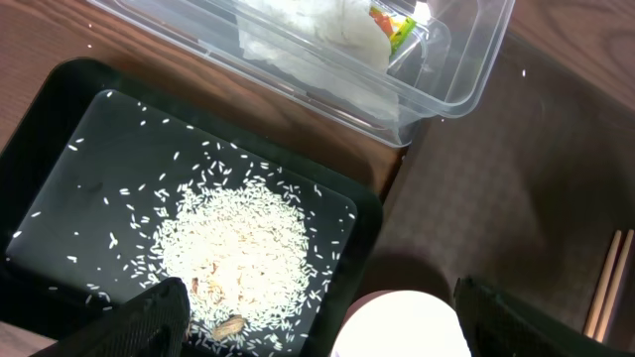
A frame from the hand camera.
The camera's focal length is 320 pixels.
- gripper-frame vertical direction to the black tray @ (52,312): down
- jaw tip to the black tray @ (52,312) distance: 260 mm
